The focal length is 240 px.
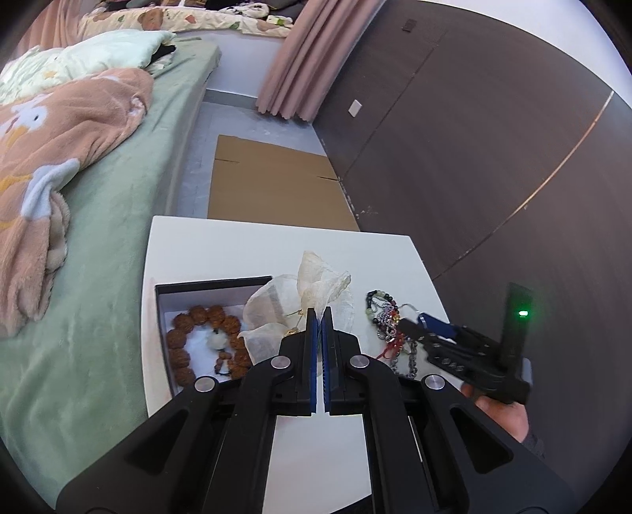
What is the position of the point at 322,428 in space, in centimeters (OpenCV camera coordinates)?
(0.7, 17.9, 20.2)

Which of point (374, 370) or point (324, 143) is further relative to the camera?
point (324, 143)

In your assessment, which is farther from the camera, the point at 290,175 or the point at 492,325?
the point at 290,175

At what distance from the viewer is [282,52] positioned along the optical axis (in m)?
1.074

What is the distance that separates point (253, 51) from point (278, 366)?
1.724 metres

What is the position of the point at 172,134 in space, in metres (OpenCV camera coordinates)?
(-0.290, -0.240, 0.383)

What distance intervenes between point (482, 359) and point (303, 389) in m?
0.206

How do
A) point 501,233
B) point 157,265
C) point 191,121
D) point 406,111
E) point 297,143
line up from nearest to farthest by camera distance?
1. point 157,265
2. point 501,233
3. point 191,121
4. point 406,111
5. point 297,143

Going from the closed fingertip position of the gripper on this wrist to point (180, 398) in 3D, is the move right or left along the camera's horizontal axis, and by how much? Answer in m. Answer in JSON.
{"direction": "left", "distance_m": 0.041}

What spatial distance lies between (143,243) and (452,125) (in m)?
0.965

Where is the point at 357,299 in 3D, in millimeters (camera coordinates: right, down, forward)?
(57, 62, 323)

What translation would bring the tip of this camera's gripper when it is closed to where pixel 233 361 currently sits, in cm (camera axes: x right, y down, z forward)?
(-7.7, 6.6, 7.1)

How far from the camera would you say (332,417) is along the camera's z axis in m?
0.215

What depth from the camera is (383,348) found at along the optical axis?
0.293 meters

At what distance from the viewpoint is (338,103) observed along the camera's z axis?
4.492 feet

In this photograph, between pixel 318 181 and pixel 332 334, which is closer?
pixel 332 334

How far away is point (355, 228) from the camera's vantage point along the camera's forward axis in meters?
1.157

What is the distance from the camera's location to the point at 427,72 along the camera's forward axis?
75.9 cm

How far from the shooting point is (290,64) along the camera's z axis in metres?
1.138

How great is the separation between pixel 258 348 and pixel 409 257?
35.9cm

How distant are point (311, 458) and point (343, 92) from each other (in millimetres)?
1706

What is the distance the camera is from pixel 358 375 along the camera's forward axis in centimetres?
7.3

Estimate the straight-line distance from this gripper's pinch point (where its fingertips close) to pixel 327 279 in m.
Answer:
0.028

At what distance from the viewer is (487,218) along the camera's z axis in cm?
61.2

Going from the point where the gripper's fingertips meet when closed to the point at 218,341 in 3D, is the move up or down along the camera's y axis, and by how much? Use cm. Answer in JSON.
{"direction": "down", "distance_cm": 4.7}

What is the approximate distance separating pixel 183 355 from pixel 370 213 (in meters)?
1.043

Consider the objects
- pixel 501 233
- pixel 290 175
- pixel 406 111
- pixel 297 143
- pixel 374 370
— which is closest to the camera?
pixel 374 370
